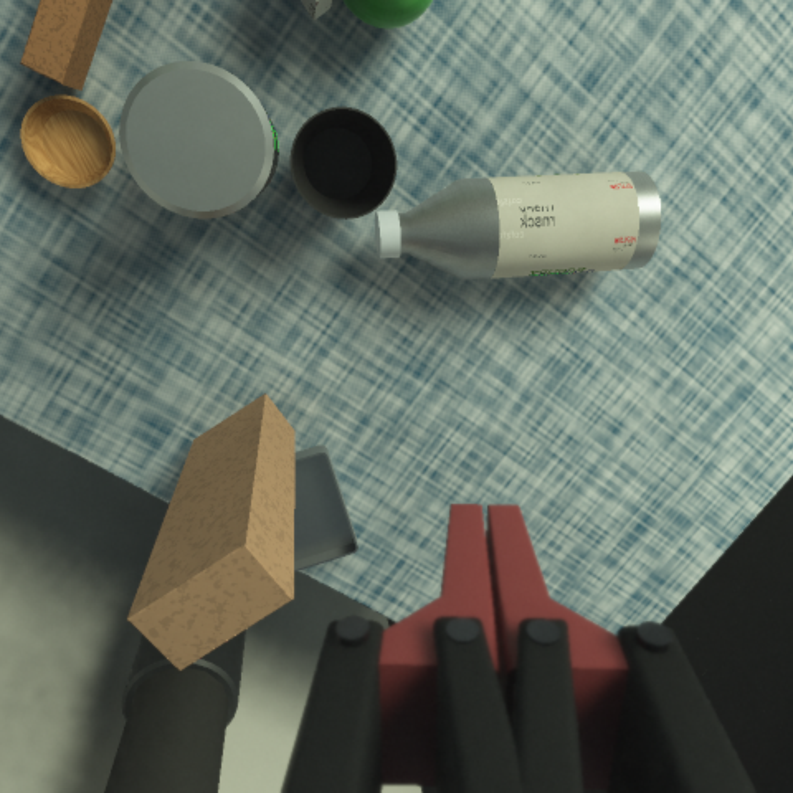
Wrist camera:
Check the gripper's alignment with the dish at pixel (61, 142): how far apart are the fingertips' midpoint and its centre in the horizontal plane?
7.3 in
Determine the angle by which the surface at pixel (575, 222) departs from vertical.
82 degrees
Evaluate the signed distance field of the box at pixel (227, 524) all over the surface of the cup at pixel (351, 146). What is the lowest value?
5.4 in
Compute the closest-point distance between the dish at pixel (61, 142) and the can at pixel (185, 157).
0.9 in
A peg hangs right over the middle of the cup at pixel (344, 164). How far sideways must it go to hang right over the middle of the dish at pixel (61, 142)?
6.3 in
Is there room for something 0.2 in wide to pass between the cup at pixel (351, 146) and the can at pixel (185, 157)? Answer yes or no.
yes
